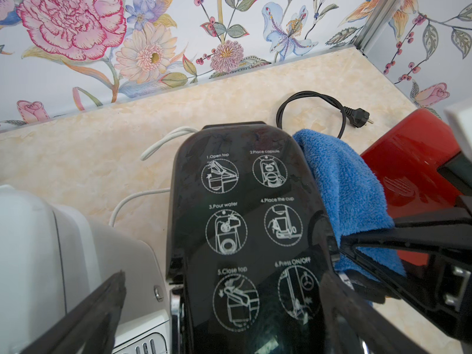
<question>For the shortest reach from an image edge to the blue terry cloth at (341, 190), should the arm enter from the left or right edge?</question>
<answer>Right</answer>
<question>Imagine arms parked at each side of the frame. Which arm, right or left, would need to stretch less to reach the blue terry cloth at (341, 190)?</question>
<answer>Right</answer>
